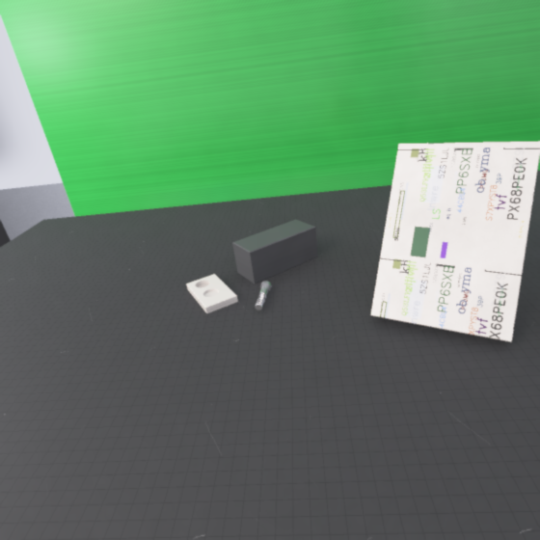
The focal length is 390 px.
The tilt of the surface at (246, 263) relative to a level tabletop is 89 deg.
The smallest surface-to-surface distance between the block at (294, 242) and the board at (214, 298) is 1 inch.
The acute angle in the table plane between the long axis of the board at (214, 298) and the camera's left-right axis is 61 deg.
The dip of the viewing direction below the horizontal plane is 28 deg.
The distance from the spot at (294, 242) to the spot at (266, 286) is 3 inches.
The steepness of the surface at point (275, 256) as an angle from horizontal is 90 deg.
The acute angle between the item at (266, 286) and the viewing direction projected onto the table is 13 deg.
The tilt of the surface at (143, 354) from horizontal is 0 deg.
